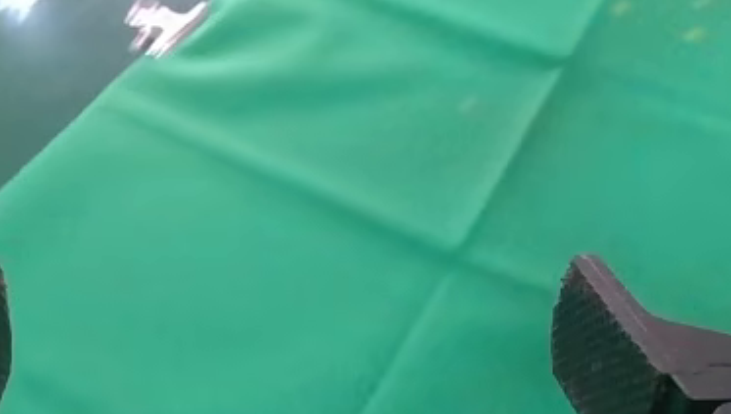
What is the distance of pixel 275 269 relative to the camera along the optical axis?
620 millimetres

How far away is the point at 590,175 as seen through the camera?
768 mm

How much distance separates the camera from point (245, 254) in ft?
2.05

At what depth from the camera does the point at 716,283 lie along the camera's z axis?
717 mm
